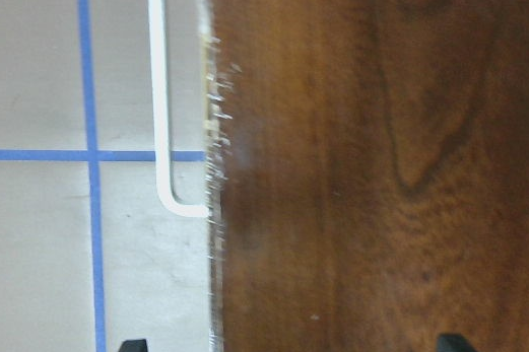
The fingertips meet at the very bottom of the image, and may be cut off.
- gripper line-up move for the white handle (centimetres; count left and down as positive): (10.1, -3.8)
